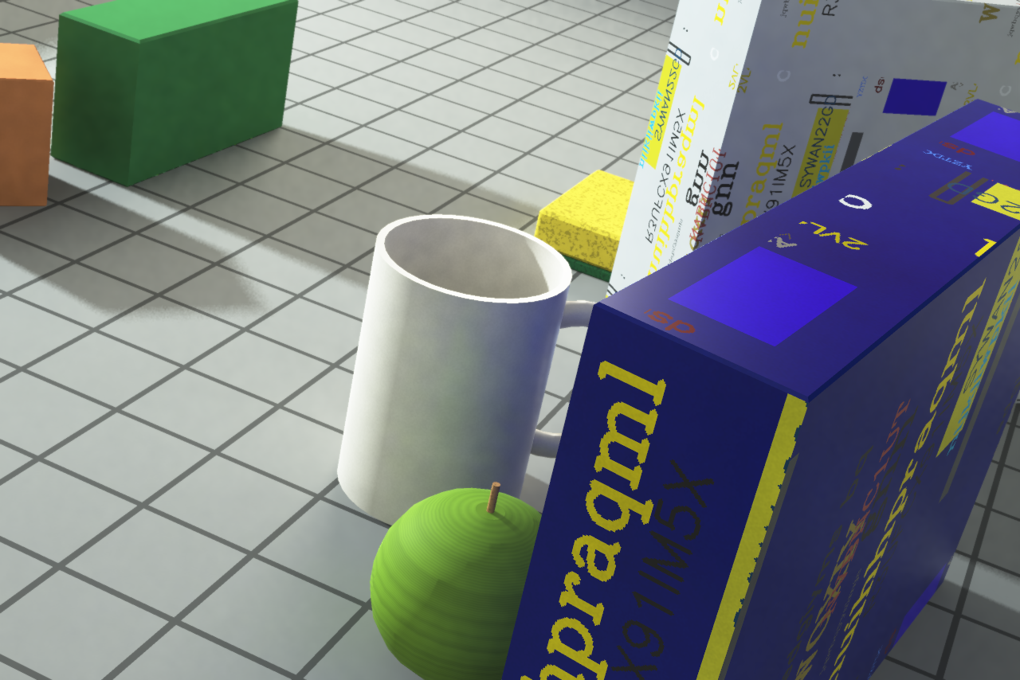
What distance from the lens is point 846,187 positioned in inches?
16.76

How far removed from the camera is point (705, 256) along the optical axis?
0.360m

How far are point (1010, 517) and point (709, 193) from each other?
0.199 meters

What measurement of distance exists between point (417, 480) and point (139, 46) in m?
0.320

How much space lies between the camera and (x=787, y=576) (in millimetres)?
354

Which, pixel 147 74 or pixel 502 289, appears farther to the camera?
pixel 147 74

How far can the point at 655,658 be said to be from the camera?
344mm

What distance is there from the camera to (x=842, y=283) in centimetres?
36.2

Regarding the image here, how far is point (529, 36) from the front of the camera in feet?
3.939

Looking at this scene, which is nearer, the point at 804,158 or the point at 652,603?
the point at 652,603

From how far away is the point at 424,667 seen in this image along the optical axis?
0.470 metres

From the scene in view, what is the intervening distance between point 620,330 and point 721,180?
1.034 feet

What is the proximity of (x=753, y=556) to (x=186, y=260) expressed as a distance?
46.6 centimetres

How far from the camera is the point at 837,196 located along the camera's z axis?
0.417 meters

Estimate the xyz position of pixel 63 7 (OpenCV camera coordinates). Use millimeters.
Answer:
(-306, -228, 1036)

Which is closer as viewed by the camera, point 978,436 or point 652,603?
point 652,603

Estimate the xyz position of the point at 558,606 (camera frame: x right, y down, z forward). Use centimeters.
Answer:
(1.1, 6.3, 35.5)
